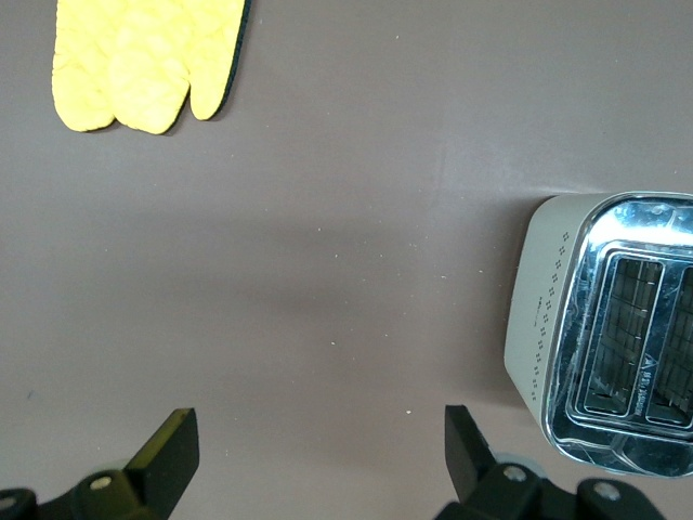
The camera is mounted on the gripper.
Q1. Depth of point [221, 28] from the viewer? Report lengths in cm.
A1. 52.8 centimeters, roughly.

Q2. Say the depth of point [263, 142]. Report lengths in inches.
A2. That's 21.8 inches.

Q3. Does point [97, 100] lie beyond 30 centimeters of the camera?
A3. Yes.

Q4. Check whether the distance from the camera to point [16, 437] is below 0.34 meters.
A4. No.

